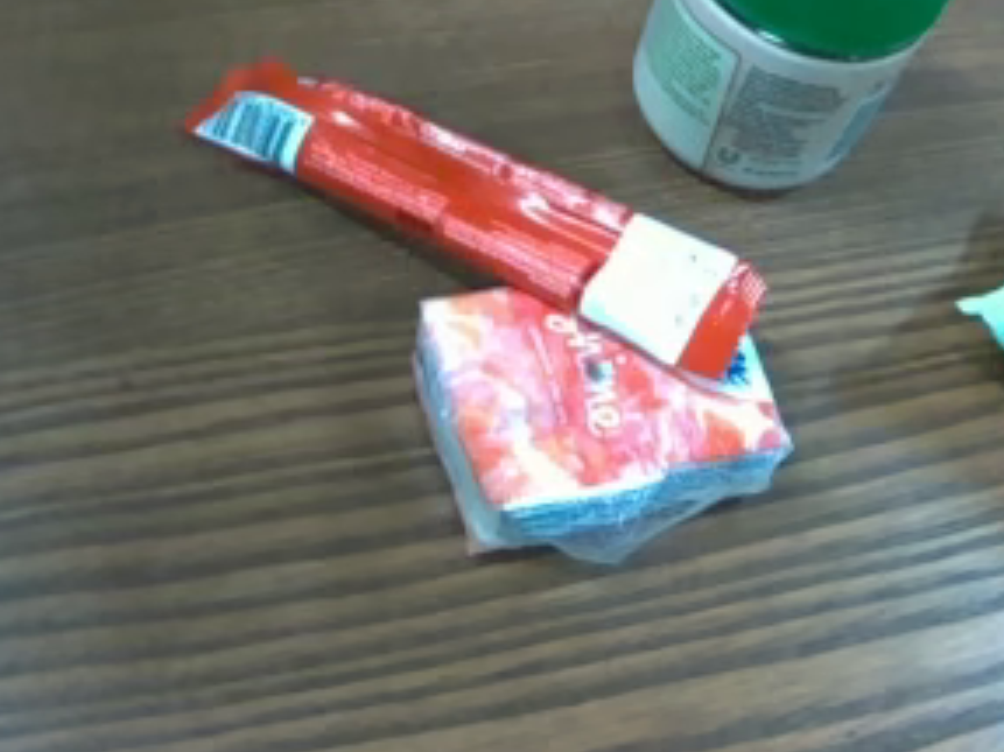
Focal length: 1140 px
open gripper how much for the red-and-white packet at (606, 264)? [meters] around 0.025 m
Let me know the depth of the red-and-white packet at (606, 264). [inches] around 9.9 in
